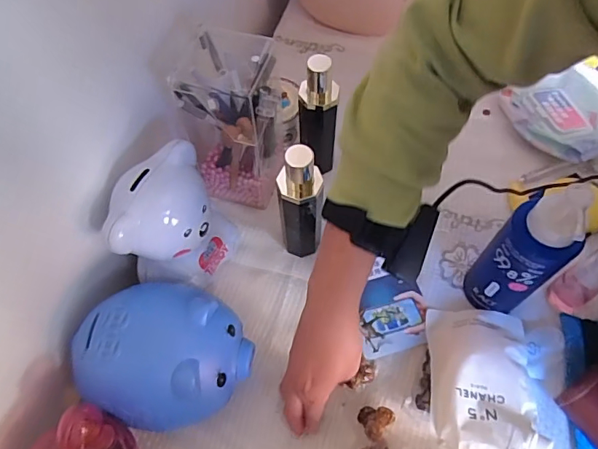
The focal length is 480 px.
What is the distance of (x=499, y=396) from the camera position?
479 millimetres

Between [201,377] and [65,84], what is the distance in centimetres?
85.2

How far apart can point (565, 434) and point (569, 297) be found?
147 millimetres

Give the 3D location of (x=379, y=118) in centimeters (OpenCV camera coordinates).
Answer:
(5.7, -7.5, 34.0)

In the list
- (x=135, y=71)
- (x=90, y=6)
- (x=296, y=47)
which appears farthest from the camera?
(x=135, y=71)

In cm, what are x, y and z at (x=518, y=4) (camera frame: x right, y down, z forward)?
(12.7, -12.7, 27.8)

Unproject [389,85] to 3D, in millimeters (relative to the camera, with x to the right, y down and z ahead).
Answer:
(64, -98, 340)

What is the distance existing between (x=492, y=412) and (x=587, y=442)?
0.106 metres

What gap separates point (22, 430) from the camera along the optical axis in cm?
42.9

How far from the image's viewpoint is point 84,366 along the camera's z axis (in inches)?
16.81

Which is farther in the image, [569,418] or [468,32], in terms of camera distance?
[569,418]

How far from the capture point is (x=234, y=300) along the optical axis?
0.567 meters

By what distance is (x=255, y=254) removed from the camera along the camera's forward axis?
1.962 ft

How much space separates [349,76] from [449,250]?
33.5 centimetres

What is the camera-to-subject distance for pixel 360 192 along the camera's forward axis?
1.217 ft

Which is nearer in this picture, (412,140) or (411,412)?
(412,140)

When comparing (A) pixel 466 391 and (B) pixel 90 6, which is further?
(B) pixel 90 6

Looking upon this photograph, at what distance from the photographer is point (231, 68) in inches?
21.06

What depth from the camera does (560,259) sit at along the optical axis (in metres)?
0.425

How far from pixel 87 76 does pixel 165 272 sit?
0.699 metres

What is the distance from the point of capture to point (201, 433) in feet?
1.647

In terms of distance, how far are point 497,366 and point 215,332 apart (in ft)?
0.949

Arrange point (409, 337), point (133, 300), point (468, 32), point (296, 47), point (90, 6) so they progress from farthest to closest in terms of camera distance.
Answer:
point (90, 6), point (296, 47), point (409, 337), point (133, 300), point (468, 32)
